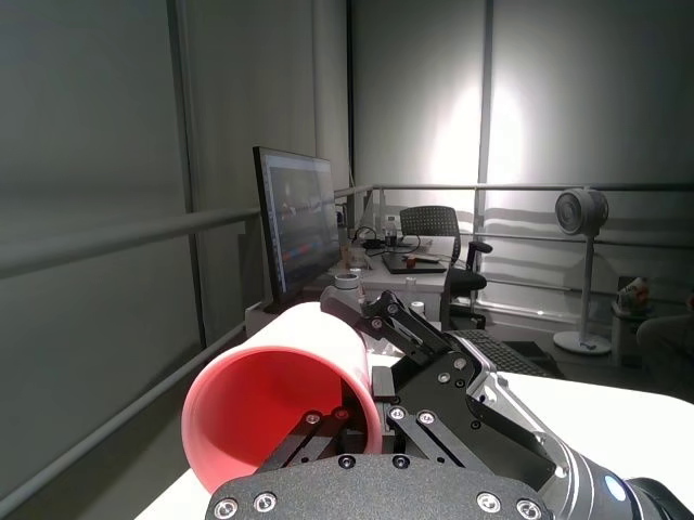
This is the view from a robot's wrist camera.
Question: Farther one, point <666, 171> or point <228, 421>?
Answer: point <666, 171>

Question: Can you tell how far point <312, 257> is from the camera (m)? No need to be exact. Just the number.
Answer: 1.3

Question: Please compute the straight-line distance between point <312, 257> and point <123, 316>. Measure in m. No need to be exact. Just the number.
Answer: 0.5

Question: distance from point <689, 267> to point <184, 124> (m)? No need to be exact. Just the number.
Answer: 3.0

Question: Which is at a greater distance from the camera, point <123, 316> or point <689, 267>?
Answer: point <689, 267>

Question: how far apart point <538, 325> and point <666, 171>
Measure in m. No need to be exact. Just the number.
Answer: 1.3

Question: Given point <538, 325> and point <184, 124>, return the one closer to the camera.
Answer: point <184, 124>

